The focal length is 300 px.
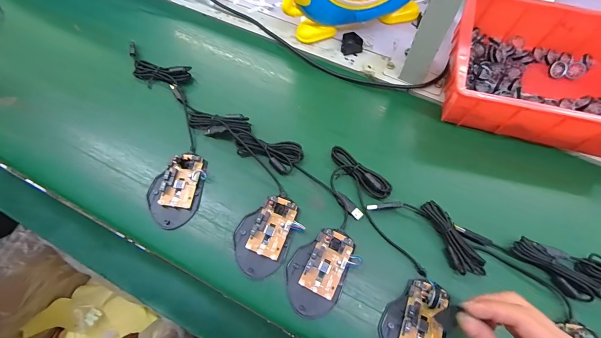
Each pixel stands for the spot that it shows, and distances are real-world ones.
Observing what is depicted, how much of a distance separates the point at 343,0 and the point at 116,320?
2.976 feet

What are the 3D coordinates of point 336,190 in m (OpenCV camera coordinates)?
(0.050, 0.030, 0.424)

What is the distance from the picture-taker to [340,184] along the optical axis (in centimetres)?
43.0

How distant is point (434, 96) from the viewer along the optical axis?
0.491 meters

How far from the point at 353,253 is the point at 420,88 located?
0.956ft

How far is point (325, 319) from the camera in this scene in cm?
36.5

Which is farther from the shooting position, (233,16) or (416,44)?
(233,16)

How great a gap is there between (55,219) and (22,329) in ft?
1.597

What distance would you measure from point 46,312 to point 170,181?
0.648 meters

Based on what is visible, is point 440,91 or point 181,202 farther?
point 440,91

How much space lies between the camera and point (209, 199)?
430 mm

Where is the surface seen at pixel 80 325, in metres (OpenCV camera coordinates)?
(-0.549, 0.393, 0.759)

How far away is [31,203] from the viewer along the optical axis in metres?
0.455

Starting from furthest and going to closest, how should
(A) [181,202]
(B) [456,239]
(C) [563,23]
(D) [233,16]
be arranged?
(D) [233,16], (C) [563,23], (A) [181,202], (B) [456,239]

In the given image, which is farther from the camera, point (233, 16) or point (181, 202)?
point (233, 16)

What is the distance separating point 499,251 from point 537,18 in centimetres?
36.5

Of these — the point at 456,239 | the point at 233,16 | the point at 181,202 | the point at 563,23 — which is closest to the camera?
the point at 456,239

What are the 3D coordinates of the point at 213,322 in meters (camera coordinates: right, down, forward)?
(-0.108, 0.191, 0.376)

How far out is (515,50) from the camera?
49.5cm

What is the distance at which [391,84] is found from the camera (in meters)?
0.506

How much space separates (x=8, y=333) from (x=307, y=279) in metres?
0.755

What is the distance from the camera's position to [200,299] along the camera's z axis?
1.244 feet

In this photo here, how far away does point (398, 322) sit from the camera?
35.6cm
